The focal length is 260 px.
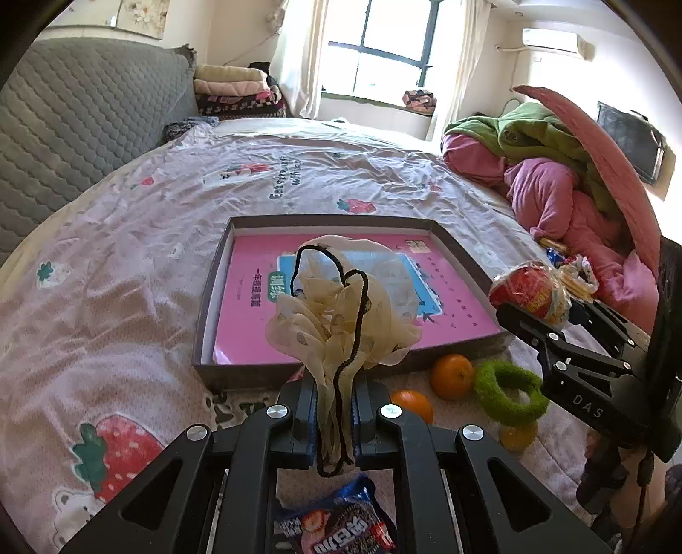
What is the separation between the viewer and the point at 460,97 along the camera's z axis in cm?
206.4

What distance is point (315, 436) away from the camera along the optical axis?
0.231ft

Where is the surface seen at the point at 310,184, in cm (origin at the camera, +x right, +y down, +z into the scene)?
(-5.4, -21.6, 49.4)

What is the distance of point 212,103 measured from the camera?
50.14 inches

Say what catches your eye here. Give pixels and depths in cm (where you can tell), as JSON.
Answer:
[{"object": "grey box lid", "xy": [213, 298], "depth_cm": 22.6}, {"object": "toy", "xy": [529, 294], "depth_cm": 14.2}, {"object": "blue cookie packet", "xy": [337, 524]}, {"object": "strawberry-print bedsheet", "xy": [107, 264]}, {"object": "pink book", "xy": [252, 298], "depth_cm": 25.3}]

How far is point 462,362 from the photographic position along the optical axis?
0.188 meters

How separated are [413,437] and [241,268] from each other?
0.268 metres

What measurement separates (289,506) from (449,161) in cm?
107.0

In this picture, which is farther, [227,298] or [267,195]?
[267,195]

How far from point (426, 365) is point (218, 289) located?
0.207 meters

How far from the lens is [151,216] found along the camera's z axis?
33.1cm

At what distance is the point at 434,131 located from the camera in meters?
2.393

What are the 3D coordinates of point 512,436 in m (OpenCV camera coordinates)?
(0.137, 0.113, 0.149)

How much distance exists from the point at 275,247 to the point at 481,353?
0.265 m

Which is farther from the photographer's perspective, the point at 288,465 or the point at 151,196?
the point at 151,196

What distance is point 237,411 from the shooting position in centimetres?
16.4

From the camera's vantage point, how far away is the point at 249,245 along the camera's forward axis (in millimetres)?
321

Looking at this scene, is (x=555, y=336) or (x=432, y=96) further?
(x=432, y=96)
